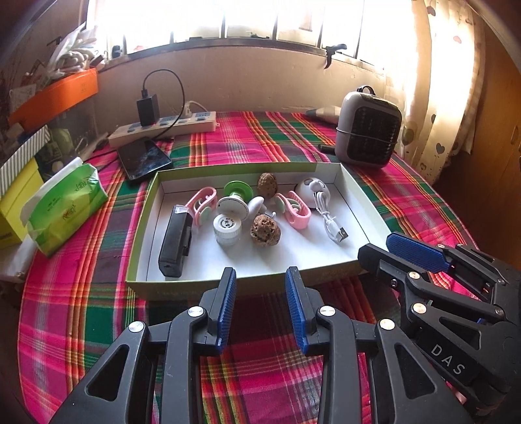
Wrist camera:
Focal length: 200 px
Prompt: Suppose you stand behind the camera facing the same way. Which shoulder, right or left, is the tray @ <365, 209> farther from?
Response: left

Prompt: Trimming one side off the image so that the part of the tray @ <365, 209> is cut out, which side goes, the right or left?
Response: right

